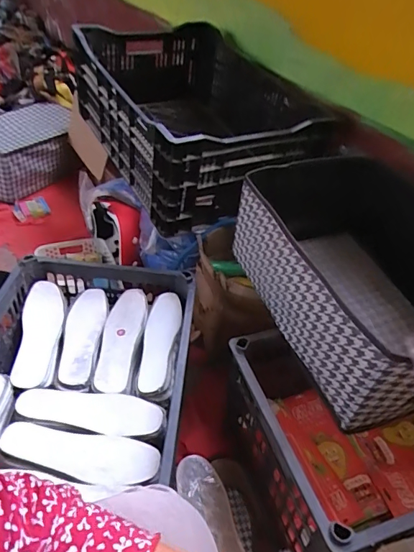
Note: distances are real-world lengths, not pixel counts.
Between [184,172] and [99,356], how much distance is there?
0.371 m

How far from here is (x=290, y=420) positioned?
829mm

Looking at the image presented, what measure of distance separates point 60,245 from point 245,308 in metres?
0.610

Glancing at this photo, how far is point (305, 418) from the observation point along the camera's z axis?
0.835 meters

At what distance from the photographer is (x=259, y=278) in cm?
76.1

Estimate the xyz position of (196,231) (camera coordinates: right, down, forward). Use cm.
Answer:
(-2.3, -9.7, 95.1)

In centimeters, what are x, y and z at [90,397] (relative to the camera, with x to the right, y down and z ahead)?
(-18.6, 19.4, 69.8)

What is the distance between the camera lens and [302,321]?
0.645 metres

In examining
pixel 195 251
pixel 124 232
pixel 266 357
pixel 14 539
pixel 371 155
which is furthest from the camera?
pixel 124 232

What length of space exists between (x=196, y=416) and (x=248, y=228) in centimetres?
42.8

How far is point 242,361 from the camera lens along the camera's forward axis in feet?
2.278

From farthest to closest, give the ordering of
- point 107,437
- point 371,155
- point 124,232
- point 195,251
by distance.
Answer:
point 124,232 > point 195,251 > point 371,155 > point 107,437

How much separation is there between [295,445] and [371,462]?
144 mm

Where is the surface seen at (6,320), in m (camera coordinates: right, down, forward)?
(-0.373, 0.083, 0.808)

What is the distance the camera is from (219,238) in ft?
3.148

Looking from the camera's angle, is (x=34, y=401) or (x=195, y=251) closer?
(x=34, y=401)

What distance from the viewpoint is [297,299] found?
64.2 cm

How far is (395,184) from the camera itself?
87.3 cm

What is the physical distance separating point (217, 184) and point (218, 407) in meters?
0.460

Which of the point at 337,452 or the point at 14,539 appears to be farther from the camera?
the point at 337,452

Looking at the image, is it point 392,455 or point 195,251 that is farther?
point 195,251

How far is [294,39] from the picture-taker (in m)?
1.044

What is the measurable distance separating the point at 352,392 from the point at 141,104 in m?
1.017
